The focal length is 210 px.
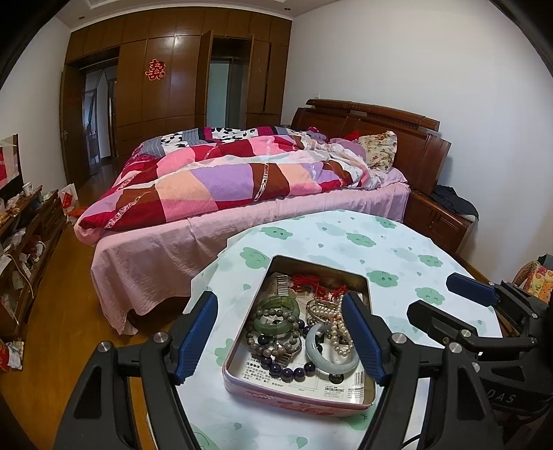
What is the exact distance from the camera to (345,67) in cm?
182.6

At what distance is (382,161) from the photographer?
1.424 metres

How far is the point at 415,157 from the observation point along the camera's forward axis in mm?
1340

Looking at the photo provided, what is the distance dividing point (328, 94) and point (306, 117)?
0.442 meters

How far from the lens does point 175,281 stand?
0.753m

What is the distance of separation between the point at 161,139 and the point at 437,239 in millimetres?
2340

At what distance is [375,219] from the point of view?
529 millimetres

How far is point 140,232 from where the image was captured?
2.105 feet

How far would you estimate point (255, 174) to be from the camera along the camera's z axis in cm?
89.2

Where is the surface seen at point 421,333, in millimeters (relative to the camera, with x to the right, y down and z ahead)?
(225, 149, 255)

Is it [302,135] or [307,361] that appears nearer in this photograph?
[307,361]

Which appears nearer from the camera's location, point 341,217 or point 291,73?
point 341,217

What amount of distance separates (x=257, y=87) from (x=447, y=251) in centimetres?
321.4

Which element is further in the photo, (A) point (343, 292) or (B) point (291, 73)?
(B) point (291, 73)

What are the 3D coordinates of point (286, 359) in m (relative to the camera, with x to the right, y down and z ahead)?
(0.009, 0.137, 0.214)

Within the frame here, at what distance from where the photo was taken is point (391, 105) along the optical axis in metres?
1.553

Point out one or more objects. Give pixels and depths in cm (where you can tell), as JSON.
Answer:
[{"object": "pearl necklace", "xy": [337, 325]}, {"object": "round table", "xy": [380, 242], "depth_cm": 45.2}, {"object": "pale bangle", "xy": [328, 349]}, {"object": "green jade bangle", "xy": [277, 304]}, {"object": "bed", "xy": [242, 215], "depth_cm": 82.4}, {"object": "open pink tin", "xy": [297, 394]}]

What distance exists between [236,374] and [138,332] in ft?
2.932
